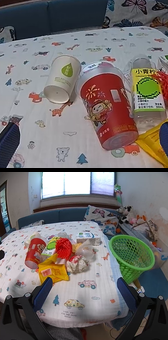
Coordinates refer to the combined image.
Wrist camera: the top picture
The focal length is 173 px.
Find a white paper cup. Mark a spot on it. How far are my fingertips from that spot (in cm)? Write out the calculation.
Where the fingertips would meet: at (87, 120), depth: about 13.1 cm
White paper cup: at (62, 79), depth: about 32.4 cm
Ahead = object depth - fingertip depth = 32.4 - 13.1 = 19.3 cm
Right of the fingertips: about -4.8 cm
Down from the fingertips: about -2.6 cm
Distance = sqrt(ahead^2 + right^2 + down^2) = sqrt(19.3^2 + (-4.8)^2 + (-2.6)^2) = 20.1 cm
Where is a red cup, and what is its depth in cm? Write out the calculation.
Pixel: (107, 106)
Edges: (88, 113), (127, 96)
Size in the image = sqrt((127 - 88)^2 + (113 - 96)^2) = 43 px
Actual size: about 6.6 cm
Depth = focal length * actual size / size in the image = 173 * 6.6 / 43 = 26.6 cm
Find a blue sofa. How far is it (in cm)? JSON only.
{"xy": [47, 19], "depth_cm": 135.1}
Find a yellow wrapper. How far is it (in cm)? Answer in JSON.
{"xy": [155, 144], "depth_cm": 21.6}
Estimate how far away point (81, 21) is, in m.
1.374
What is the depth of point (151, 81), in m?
0.297
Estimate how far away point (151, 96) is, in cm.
27.2
